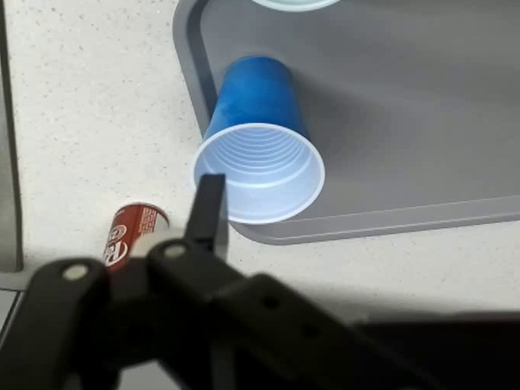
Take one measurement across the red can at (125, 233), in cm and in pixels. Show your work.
Physical size ≈ 6.5 cm
Edge pixels: (105, 249), (159, 209)
Size in the image = √((159 − 105)² + (249 − 209)²) = 67 px
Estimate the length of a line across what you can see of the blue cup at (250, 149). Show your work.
Physical size ≈ 11.7 cm
Edge pixels: (224, 80), (277, 221)
Size in the image = √((277 − 224)² + (221 − 80)²) = 151 px
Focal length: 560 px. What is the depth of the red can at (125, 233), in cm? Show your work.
Distance from the camera = focal length × physical size ÷ size in the image = 560 × 6.5 ÷ 67 = 54.3 cm
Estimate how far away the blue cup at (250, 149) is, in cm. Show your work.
Distance from the camera = focal length × physical size ÷ size in the image = 560 × 11.7 ÷ 151 = 43.4 cm
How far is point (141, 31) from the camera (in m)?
0.451
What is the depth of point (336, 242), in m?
0.604
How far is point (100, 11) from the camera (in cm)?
44.0
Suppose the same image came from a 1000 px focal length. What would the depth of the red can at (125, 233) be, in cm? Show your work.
Distance from the camera = focal length × physical size ÷ size in the image = 1000 × 6.5 ÷ 67 = 97.0 cm
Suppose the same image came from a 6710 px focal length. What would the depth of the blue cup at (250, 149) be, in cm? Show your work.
Distance from the camera = focal length × physical size ÷ size in the image = 6710 × 11.7 ÷ 151 = 519.9 cm
